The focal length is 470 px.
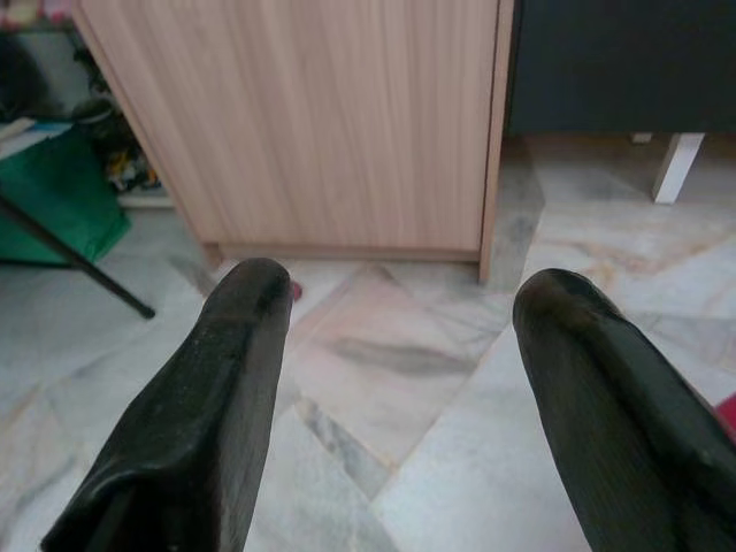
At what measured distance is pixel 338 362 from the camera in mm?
802

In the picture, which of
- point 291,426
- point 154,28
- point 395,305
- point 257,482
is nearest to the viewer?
point 257,482

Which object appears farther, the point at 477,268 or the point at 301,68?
the point at 477,268

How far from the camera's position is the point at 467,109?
639 mm

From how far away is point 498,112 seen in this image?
63.4 cm

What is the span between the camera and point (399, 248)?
85.9 cm

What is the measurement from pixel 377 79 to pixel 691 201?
78.0cm

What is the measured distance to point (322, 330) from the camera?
33.63 inches

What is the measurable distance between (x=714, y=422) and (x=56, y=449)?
93.8 centimetres

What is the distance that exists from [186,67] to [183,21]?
6.4 cm

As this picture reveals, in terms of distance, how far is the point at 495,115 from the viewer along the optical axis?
0.639 meters

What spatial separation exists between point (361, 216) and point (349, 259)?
169mm

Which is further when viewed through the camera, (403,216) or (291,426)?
(403,216)

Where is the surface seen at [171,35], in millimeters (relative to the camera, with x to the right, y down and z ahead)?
(-271, -327, 628)

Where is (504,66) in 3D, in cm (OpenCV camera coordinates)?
(17.1, -26.6, 58.8)

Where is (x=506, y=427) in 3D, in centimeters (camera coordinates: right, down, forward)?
(20.5, 23.0, 69.2)

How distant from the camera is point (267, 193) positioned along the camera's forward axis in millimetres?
811

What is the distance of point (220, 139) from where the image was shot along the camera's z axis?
74.4cm

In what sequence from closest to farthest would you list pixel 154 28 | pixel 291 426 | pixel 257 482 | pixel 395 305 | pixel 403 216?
pixel 257 482
pixel 154 28
pixel 291 426
pixel 403 216
pixel 395 305

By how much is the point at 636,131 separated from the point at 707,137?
0.514m

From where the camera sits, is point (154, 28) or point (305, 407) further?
point (305, 407)

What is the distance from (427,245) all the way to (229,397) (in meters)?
0.792

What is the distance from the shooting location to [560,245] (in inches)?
36.93
